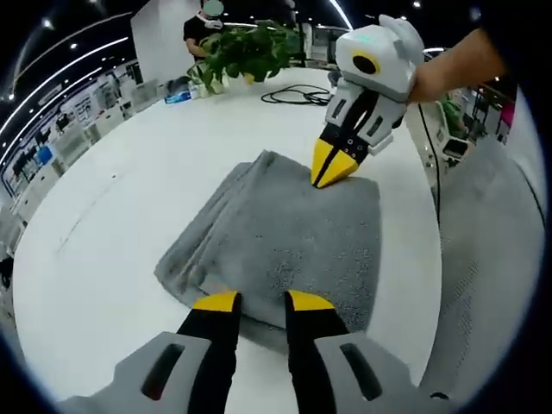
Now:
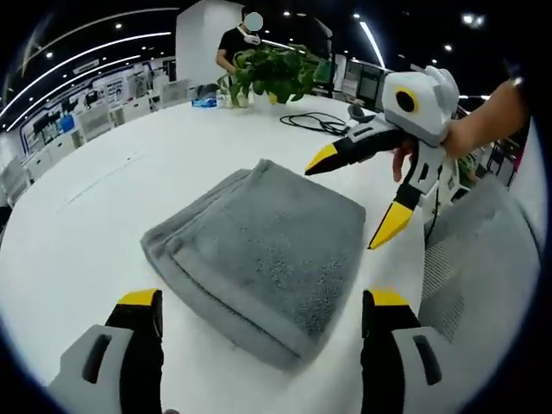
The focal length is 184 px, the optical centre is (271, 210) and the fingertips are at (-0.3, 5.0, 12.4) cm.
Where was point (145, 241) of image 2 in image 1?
[161, 274]
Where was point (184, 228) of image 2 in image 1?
[200, 249]
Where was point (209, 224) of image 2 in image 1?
[225, 239]
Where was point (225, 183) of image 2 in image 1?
[227, 183]
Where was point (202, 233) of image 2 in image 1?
[221, 252]
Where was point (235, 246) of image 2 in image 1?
[259, 259]
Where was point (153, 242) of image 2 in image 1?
[171, 275]
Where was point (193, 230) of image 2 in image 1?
[211, 250]
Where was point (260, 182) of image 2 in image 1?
[266, 177]
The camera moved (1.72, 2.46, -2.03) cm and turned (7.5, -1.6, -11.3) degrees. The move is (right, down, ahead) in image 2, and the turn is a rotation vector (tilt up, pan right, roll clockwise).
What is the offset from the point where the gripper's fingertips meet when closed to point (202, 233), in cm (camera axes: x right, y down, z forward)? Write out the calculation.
In image 1: (221, 252)
Lens distortion: small
With the camera's turn undone = (221, 252) rotated by (-7.5, 1.6, 11.3) degrees = (215, 267)
Disparity in y = 267 - 233 = 34 px
Pixels from centre = 267 - 210 = 57 px
Depth = (focal length * move down - pixels from centre * move ahead) / disparity = (184 * 2.46 - 57 * (-2.03)) / 34 = (452.64 - (-115.71)) / 34 = 568.35 / 34 = 16.7 cm
Right of the camera: about -6.7 cm
Down from the camera: about 2.2 cm
From the fingertips = (right, down, depth) - fingertips = (-6.7, 2.2, 16.7) - (-0.3, 5.0, 12.4) = (-6.4, -2.8, 4.3) cm
Is that point where the fingertips would close? no
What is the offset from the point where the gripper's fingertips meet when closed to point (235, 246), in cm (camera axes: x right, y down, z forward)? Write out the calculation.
In image 1: (259, 259)
Lens distortion: small
With the camera's turn undone = (259, 259) rotated by (-7.5, 1.6, 11.3) degrees = (252, 283)
Disparity in y = 283 - 246 = 37 px
Pixels from centre = 283 - 210 = 73 px
Depth = (focal length * move down - pixels from centre * move ahead) / disparity = (184 * 2.46 - 73 * (-2.03)) / 37 = (452.64 - (-148.19)) / 37 = 600.83 / 37 = 16.2 cm
Right of the camera = (x - centre x) * depth / focal length = (235 - 271) * 16.2 / 184 = -3.2 cm
Down from the camera = (y - centre y) * depth / focal length = (246 - 210) * 16.2 / 184 = 3.2 cm
From the fingertips = (right, down, depth) - fingertips = (-3.2, 3.2, 16.2) - (-0.3, 5.0, 12.4) = (-2.9, -1.8, 3.8) cm
Is that point where the fingertips would close? no
